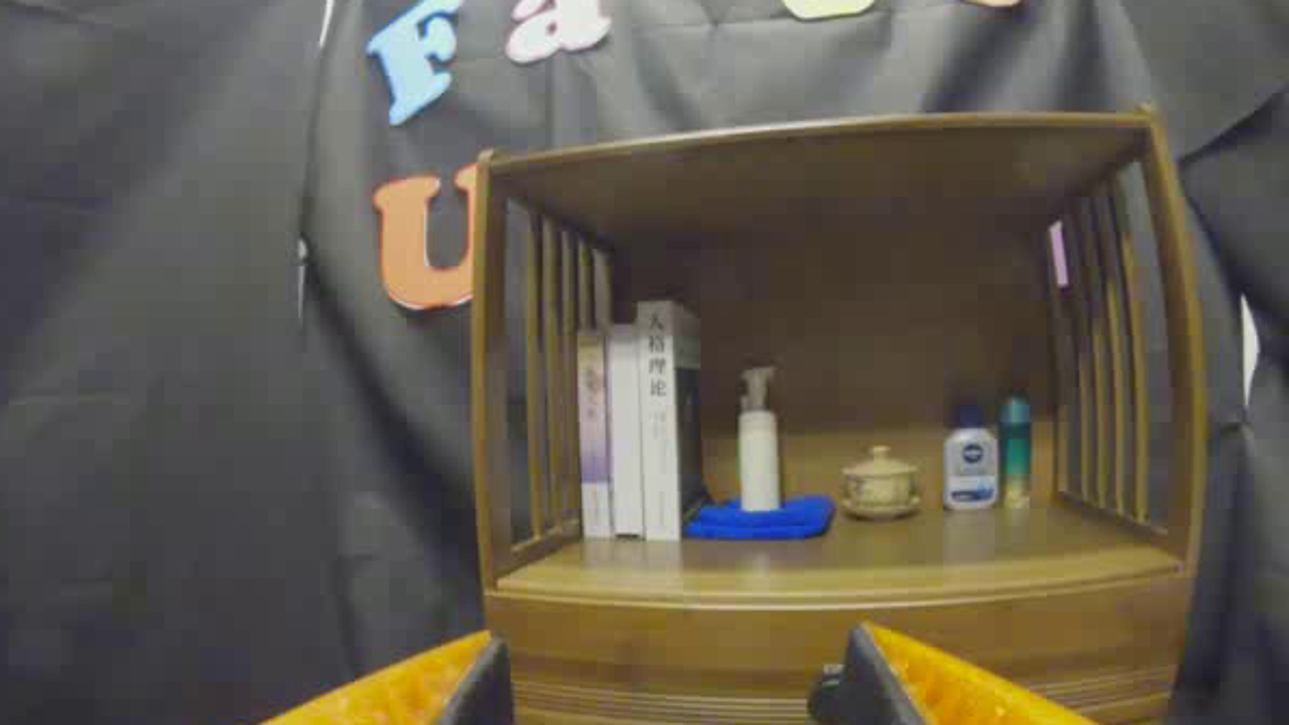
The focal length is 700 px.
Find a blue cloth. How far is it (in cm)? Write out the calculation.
Location: (727, 522)
Edges: (686, 523), (830, 515)
Size in pixels = sqrt((830 - 686)^2 + (523 - 515)^2) = 144 px
Physical size ≈ 18.2 cm
Depth = focal length * physical size / size in pixels = 700 * 18.2 / 144 = 88.5 cm
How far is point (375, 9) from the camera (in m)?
1.509
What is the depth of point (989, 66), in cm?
114.5
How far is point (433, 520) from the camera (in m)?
1.317
